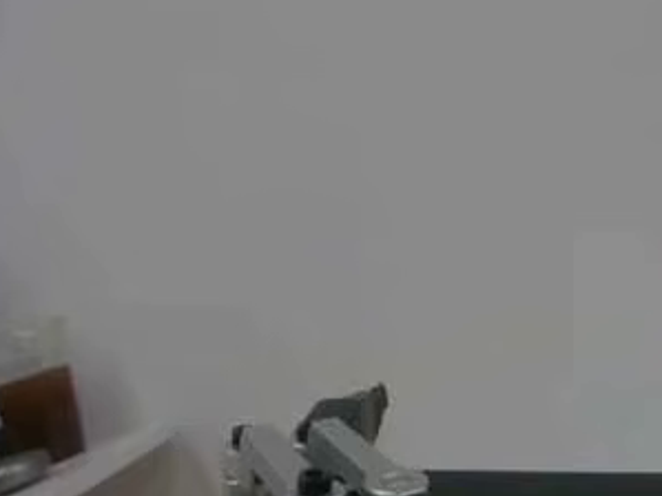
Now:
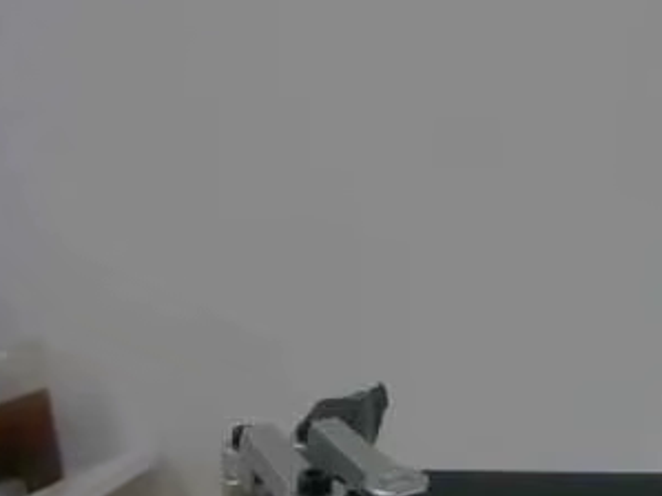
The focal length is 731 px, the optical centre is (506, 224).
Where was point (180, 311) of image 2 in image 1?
[194, 289]
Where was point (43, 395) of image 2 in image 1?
[64, 371]
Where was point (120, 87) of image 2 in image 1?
[133, 71]
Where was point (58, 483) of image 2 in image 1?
[80, 454]
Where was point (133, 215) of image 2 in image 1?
[148, 197]
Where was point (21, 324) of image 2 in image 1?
[41, 302]
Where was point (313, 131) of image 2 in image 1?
[321, 114]
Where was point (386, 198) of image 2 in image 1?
[393, 178]
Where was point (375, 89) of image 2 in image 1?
[381, 72]
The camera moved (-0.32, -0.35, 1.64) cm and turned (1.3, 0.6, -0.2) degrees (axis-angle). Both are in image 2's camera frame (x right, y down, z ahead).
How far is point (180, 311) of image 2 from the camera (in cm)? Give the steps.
Match in image 1: (194, 289)
Lens distortion: small
Without the rotation = (194, 289) rotated by (-1.3, -0.6, 0.2) degrees = (184, 305)
Disparity in y = 305 - 311 = -6 px, too small to triangulate
Estimated depth ~ 67.3 cm
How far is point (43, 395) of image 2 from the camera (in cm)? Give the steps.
Match in image 1: (64, 371)
Lens distortion: small
Without the rotation = (64, 371) rotated by (-1.3, -0.6, 0.2) degrees = (51, 388)
Disparity in x = 51 - 43 = 8 px, too small to triangulate
Estimated depth ~ 64.6 cm
